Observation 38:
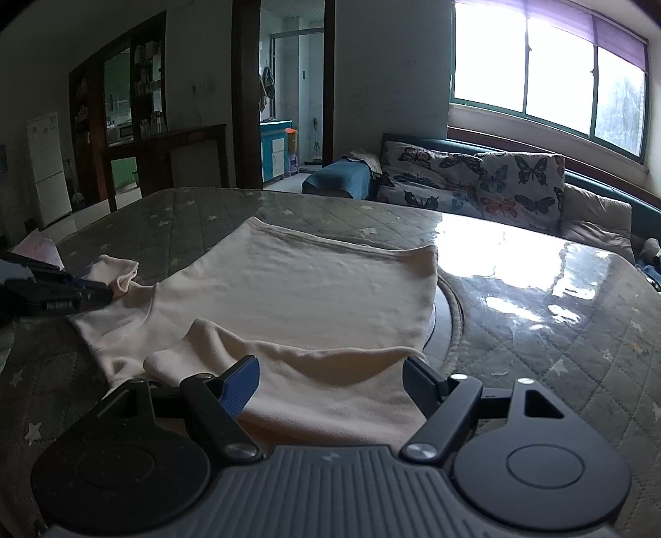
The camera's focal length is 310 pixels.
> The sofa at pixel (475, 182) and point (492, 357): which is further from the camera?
the sofa at pixel (475, 182)
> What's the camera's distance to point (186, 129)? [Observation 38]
206 centimetres
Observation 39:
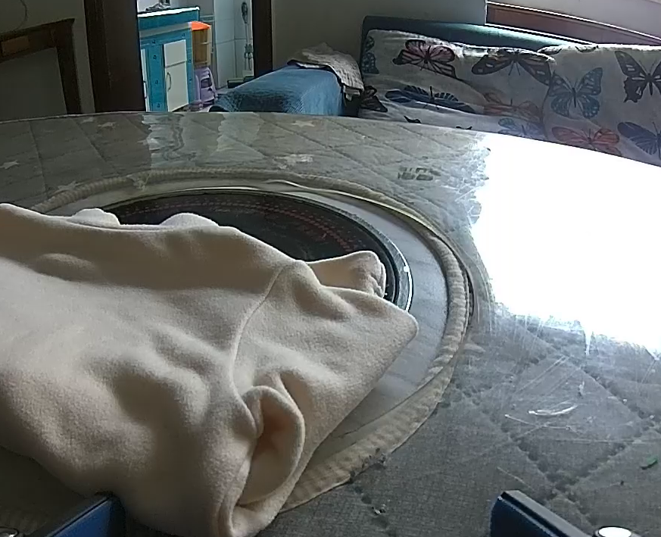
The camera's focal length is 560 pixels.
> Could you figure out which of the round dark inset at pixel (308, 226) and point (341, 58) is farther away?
point (341, 58)
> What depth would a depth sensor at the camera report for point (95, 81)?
229 centimetres
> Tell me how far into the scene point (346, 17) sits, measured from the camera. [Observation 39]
192 centimetres
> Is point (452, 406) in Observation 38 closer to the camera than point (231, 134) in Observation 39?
yes
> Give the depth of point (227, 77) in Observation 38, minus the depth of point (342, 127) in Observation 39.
139 centimetres
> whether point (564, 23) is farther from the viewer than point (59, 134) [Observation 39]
yes
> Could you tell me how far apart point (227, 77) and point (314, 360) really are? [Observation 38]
256 centimetres
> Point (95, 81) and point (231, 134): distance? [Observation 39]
214 centimetres
